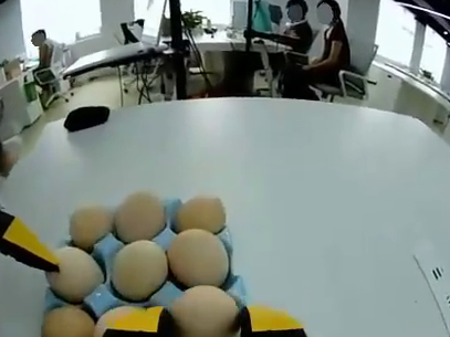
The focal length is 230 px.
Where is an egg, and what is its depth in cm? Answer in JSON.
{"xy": [198, 260], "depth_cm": 14.3}
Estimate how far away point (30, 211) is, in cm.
24.1
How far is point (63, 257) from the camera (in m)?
0.14
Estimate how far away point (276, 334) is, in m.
0.07
